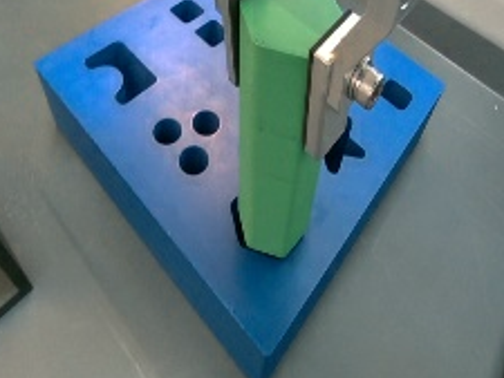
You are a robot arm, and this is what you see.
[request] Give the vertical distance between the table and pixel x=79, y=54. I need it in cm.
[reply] 5.0 centimeters
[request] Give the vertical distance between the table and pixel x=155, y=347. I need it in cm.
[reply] 0.0 centimeters
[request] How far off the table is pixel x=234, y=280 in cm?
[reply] 5.0 centimeters
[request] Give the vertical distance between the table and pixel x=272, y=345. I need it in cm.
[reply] 5.0 centimeters
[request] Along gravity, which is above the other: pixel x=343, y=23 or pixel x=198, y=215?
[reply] Pixel x=343, y=23
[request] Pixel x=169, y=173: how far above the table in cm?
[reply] 5.0 centimeters
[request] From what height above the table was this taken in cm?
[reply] 22.4 centimeters
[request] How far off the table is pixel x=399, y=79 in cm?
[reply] 5.0 centimeters
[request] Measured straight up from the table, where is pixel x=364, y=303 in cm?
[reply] 0.0 centimeters
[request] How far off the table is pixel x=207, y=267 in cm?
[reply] 5.0 centimeters
